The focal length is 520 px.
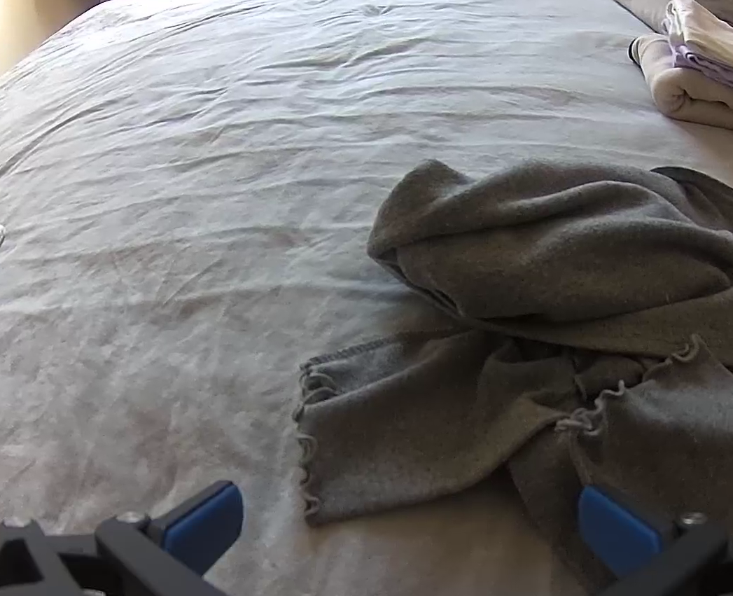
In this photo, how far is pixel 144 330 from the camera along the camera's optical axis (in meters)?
0.30

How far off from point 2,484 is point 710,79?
658mm

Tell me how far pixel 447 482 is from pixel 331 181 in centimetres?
26.0

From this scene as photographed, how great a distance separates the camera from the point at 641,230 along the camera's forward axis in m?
0.22

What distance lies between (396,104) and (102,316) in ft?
1.10

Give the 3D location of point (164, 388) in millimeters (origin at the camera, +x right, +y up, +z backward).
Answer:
(-110, -46, -266)

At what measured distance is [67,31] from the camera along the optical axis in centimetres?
128.4

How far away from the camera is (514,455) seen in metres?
0.20

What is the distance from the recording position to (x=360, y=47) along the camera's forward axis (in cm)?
64.4

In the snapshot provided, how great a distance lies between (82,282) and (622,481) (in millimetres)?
364

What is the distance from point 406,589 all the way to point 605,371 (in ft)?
0.41

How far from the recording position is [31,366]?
29.5 centimetres

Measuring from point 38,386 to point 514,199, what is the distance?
29.6cm

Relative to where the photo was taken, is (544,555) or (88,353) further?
(88,353)

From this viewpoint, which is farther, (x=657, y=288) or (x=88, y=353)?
(x=88, y=353)

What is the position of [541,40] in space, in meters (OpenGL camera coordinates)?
(0.228, 0.359, -0.627)

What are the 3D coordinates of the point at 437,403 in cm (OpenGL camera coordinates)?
(3.3, -4.9, -23.8)

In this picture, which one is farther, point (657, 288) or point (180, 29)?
point (180, 29)

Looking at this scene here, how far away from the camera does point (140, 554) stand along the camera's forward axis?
0.08m

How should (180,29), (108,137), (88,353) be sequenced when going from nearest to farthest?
(88,353), (108,137), (180,29)

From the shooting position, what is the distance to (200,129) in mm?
508

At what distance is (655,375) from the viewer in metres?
0.20

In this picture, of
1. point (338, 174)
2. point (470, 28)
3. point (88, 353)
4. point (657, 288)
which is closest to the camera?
point (657, 288)
